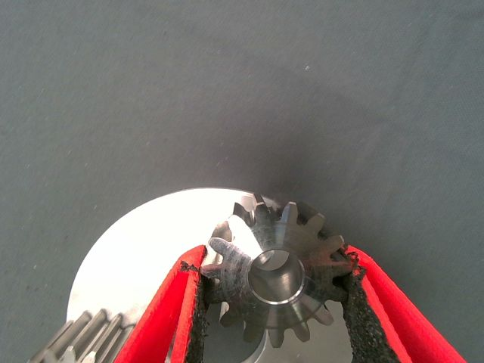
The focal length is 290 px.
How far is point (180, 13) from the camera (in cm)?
12.7
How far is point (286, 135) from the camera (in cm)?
13.5
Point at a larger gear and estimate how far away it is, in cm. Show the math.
Location: (274, 276)
Endpoints: (262, 337), (291, 201)
Span in the image = sqrt((291 - 262)^2 + (337 - 201)^2) = 139 px
True span: about 3.9 cm
Distance = focal length * true span / span in the image = 290 * 3.9 / 139 = 8.1 cm
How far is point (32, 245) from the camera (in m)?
0.133
